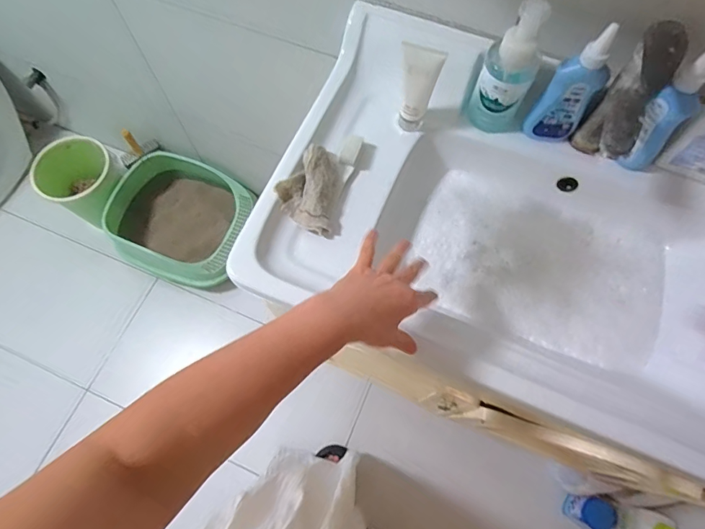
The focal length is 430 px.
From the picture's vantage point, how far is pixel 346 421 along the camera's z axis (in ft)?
4.357

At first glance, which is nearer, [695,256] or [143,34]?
[695,256]

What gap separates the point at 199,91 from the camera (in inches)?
49.75

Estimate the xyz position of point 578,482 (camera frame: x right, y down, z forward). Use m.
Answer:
(0.588, 0.568, 1.115)

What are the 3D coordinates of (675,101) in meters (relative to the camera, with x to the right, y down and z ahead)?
(0.400, -0.201, 0.531)

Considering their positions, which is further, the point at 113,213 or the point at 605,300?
the point at 113,213

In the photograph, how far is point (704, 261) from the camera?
24.56 inches

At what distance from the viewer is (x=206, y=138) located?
1.386m

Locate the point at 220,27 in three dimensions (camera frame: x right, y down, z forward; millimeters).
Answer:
(-369, -663, 1195)

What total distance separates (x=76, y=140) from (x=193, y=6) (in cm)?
54.1

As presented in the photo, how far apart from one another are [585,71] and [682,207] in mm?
275

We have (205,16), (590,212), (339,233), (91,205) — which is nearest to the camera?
(339,233)

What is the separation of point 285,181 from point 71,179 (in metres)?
1.101

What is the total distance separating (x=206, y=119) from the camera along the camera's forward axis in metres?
1.347

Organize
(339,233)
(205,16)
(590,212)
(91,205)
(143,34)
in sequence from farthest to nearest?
(91,205) > (205,16) > (143,34) > (590,212) > (339,233)

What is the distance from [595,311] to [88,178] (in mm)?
1454

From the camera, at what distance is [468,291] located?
0.648 meters

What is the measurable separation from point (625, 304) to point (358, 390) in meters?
0.864

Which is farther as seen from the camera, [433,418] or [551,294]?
[433,418]

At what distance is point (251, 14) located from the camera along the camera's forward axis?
1.239 metres

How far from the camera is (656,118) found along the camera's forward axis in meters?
0.548

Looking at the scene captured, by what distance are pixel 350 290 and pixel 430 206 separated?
1.106 ft

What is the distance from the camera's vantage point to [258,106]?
56.57 inches
